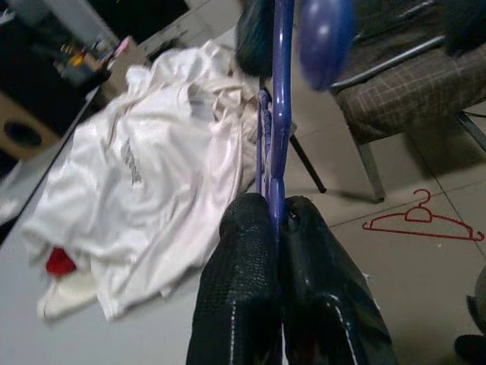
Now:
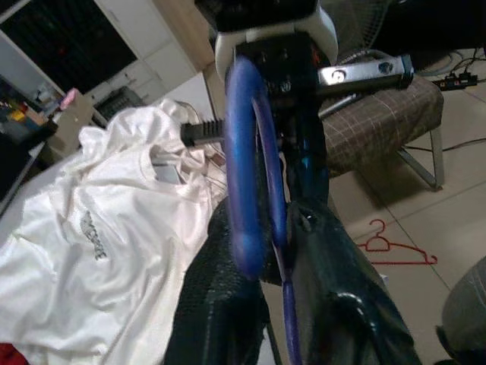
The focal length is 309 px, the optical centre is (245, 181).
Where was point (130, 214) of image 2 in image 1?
[164, 145]
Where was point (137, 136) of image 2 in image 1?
[178, 76]
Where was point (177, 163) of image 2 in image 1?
[213, 102]
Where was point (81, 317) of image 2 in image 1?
[117, 231]
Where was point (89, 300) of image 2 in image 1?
[125, 218]
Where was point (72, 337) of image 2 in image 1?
[109, 247]
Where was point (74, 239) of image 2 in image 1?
[114, 164]
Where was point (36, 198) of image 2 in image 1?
[85, 128]
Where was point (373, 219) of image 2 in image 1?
[418, 188]
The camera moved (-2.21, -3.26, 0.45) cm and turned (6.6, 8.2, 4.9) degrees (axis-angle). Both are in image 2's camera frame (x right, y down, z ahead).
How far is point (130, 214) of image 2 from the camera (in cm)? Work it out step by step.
Same point in image 1: (164, 145)
Lens distortion: small
Without the rotation = (164, 145) rotated by (-6.6, -8.2, -4.9) degrees = (114, 189)
Shift in y = 189 - 214 = -25 px
Pixels from centre = 189 - 181 = 8 px
Depth = (focal length × move down - pixels from centre × move ahead) / shift = (309 × (-3.26) - 8 × 0.45) / (-25) = (-1007.34 - 3.6) / (-25) = -1010.94 / (-25) = 40.4 cm
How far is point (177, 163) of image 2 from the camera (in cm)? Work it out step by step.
Same point in image 1: (213, 102)
Lens distortion: small
Without the rotation = (213, 102) rotated by (-6.6, -8.2, -4.9) degrees = (163, 142)
Shift in y = 142 - 163 = -21 px
Pixels from centre = 142 - 181 = -39 px
Depth = (focal length × move down - pixels from centre × move ahead) / shift = (309 × (-3.26) - (-39) × 0.45) / (-21) = (-1007.34 - (-17.55)) / (-21) = -989.79 / (-21) = 47.1 cm
